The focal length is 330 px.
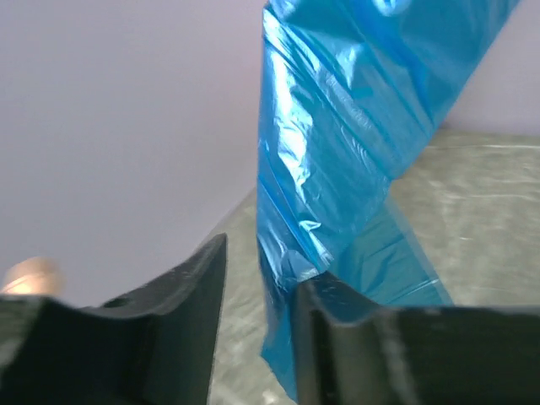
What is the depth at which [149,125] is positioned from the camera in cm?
57.2

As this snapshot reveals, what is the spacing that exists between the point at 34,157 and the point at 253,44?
46.3 centimetres

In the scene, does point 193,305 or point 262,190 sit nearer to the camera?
point 193,305

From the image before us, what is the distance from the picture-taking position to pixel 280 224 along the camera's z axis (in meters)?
0.111

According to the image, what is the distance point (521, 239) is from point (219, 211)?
0.548 m

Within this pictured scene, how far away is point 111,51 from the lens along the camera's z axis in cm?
49.9

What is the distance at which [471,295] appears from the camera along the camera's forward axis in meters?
0.438

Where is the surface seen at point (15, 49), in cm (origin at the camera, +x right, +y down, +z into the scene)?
(-32.4, -19.8, 41.8)

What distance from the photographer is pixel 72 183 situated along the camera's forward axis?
50.3cm

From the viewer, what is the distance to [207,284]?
107 millimetres

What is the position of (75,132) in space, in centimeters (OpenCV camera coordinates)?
(-28.9, -10.8, 48.9)

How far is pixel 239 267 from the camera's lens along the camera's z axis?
63.0 cm

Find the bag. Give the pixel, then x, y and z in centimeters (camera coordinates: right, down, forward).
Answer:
(346, 143), at (2.7, -2.1, 11.4)

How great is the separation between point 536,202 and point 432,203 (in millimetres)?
142

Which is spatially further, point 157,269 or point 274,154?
point 157,269

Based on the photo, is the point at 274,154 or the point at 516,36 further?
the point at 516,36

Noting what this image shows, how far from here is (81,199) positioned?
51.7 cm

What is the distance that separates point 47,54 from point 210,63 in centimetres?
27.3
